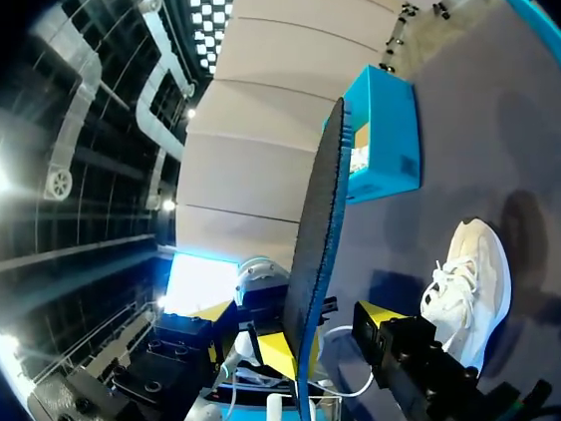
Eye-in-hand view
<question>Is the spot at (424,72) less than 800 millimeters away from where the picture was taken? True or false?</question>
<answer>True</answer>
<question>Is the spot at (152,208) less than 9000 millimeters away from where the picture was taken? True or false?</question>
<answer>True</answer>
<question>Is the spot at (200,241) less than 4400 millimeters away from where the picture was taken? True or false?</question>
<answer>True</answer>
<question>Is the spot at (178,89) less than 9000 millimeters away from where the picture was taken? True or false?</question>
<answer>True</answer>
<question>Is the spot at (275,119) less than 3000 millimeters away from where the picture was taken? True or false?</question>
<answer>True</answer>
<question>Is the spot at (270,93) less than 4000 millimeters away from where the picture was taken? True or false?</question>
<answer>True</answer>
